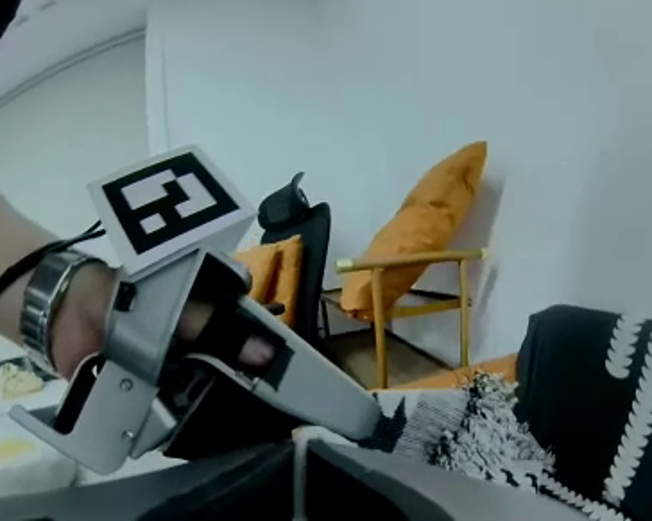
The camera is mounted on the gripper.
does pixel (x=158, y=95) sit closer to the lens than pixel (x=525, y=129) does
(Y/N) N.
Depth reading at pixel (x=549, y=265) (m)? 0.499 metres.
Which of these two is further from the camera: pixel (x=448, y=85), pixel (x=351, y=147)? Pixel (x=351, y=147).
